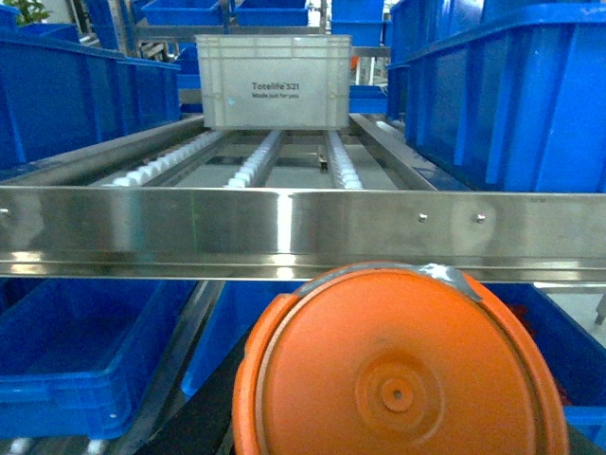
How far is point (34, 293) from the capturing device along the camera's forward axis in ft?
2.978

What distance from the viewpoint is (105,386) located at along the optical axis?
66.1 centimetres

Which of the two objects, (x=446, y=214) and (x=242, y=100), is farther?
(x=242, y=100)

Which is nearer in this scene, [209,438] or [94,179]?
[209,438]

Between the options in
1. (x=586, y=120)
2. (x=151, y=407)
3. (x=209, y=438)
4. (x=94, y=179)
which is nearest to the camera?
(x=209, y=438)

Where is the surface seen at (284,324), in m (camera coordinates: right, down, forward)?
(-0.005, 0.015, 0.066)

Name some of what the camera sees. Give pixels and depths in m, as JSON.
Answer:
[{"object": "orange cap", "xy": [397, 369], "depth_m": 0.065}]

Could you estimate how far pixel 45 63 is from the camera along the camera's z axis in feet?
1.772

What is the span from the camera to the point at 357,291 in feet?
0.217

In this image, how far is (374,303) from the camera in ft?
0.216

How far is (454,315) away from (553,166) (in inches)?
14.35

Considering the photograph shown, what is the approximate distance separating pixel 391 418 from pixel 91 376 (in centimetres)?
72.6

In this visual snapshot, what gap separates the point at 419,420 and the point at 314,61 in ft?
3.194

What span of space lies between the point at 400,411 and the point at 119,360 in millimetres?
748

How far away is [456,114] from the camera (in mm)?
498

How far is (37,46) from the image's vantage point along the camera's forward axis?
0.518m

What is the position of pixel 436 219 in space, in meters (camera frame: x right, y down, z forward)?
(0.120, -0.017, 0.362)

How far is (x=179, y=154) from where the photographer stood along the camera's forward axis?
0.689m
